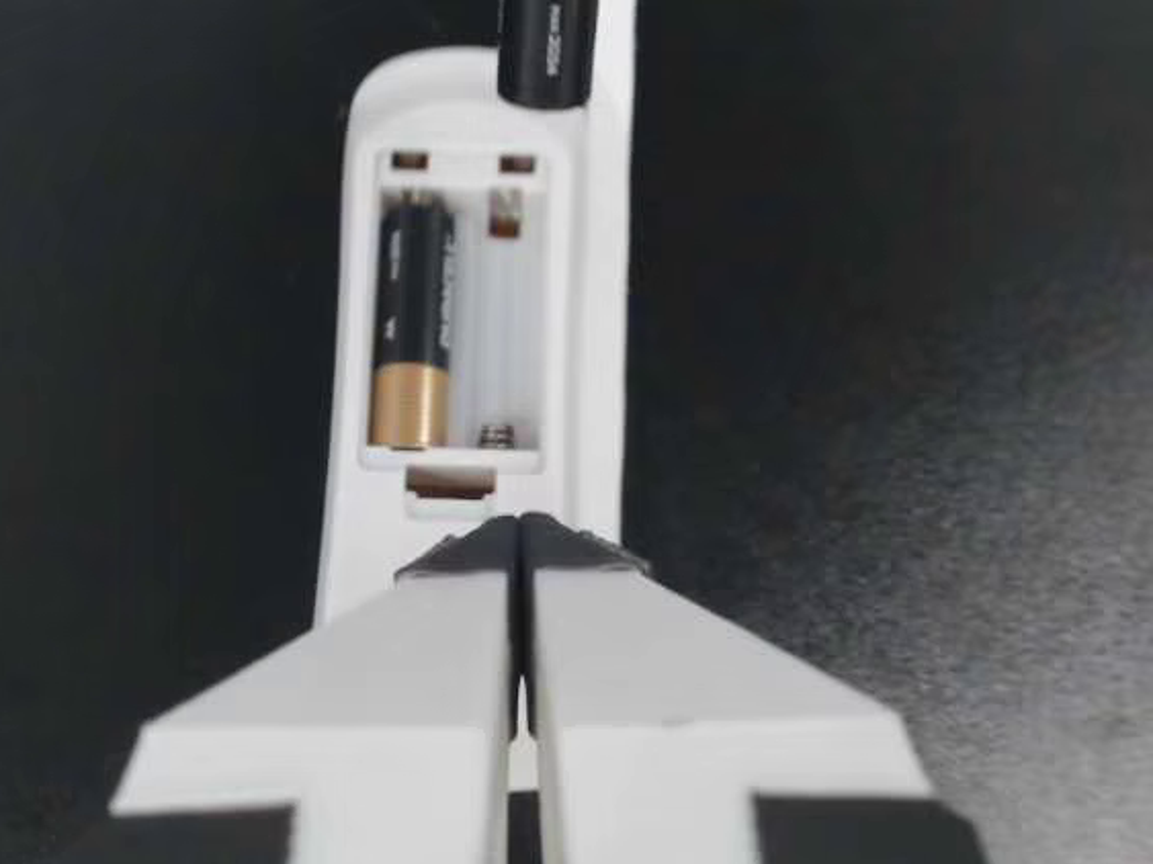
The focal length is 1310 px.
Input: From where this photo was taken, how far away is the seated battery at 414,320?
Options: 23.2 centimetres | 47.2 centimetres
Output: 23.2 centimetres
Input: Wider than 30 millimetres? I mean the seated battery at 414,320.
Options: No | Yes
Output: No
